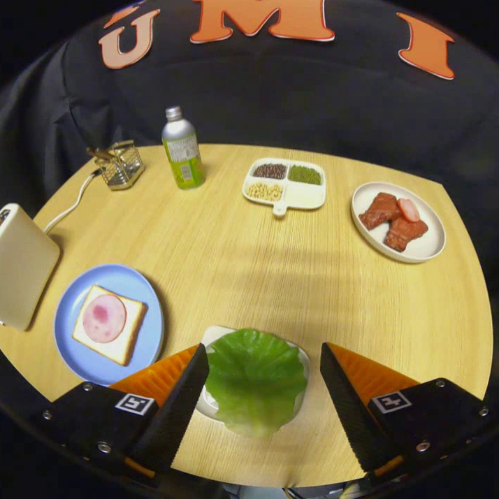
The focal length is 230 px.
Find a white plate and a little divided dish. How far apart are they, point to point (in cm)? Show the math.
White plate: at (428, 244), depth ≈ 33.2 cm
Little divided dish: at (282, 192), depth ≈ 39.9 cm
Difference in the image plane ≈ 27.9 cm
Depth difference = 39.9 − 33.2 = 6.7 cm
Total distance = √(difference in the image plane² + depth difference²) = √(27.9² + 6.7²) = 28.7 cm
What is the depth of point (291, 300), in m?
0.30
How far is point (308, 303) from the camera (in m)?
0.29
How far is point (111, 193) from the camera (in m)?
0.45
